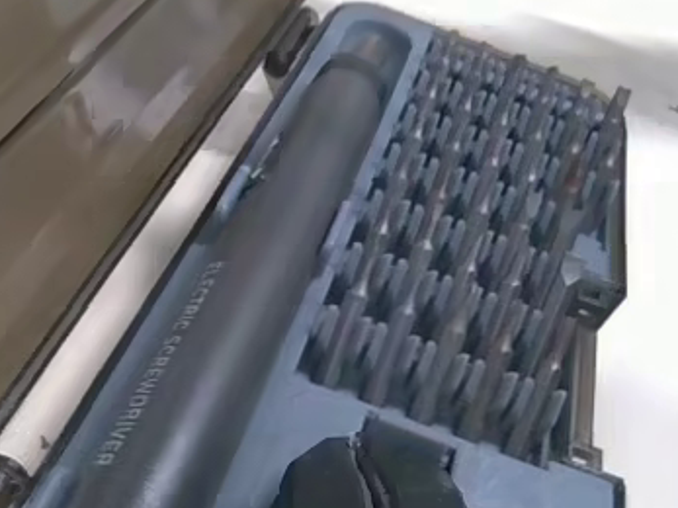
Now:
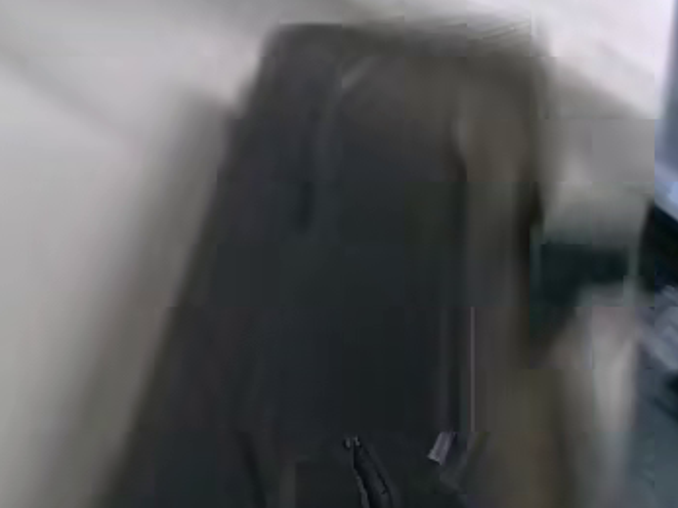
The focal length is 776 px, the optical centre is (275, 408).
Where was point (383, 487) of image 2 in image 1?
on the gripper
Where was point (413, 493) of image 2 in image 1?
on the gripper
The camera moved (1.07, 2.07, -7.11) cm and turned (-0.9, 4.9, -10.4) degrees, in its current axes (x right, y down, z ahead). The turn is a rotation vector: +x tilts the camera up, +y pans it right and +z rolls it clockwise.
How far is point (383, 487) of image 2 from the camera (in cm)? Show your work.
Match in image 1: it moves with the camera, so can't triangulate
Depth by eye ≈ 7.5 cm
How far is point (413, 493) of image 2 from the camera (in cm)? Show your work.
Match in image 1: it moves with the camera, so can't triangulate
Depth by eye ≈ 7.4 cm
